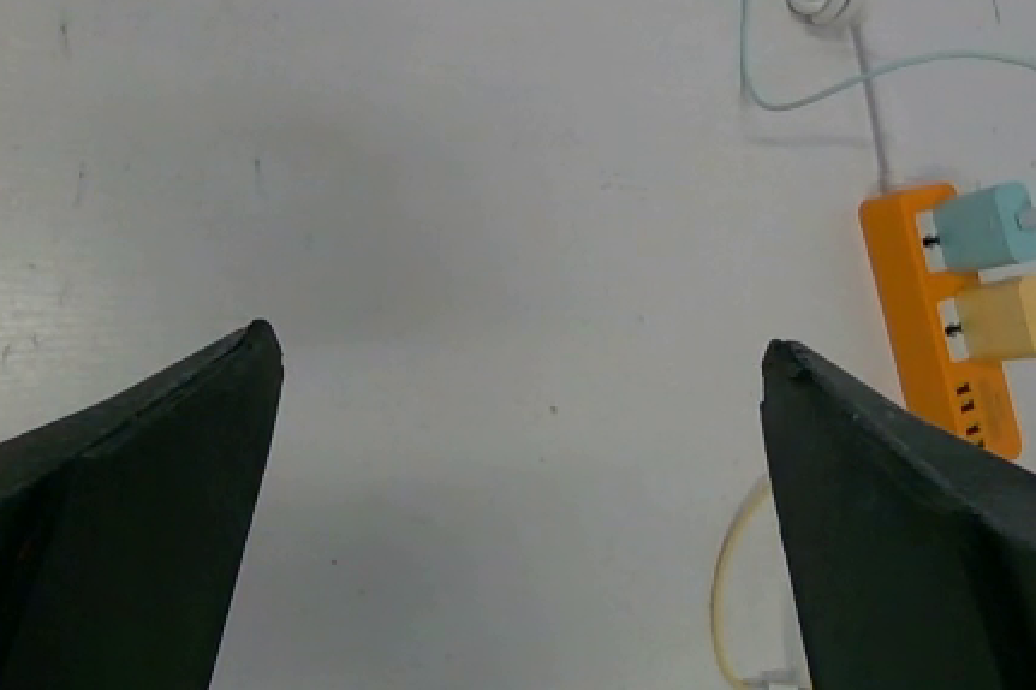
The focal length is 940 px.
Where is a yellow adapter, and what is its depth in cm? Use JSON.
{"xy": [1013, 316], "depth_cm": 48.6}
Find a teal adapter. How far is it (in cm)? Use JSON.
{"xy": [981, 227], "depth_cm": 49.5}
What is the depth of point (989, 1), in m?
0.633
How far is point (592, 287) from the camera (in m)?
0.444
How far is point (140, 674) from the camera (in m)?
0.102
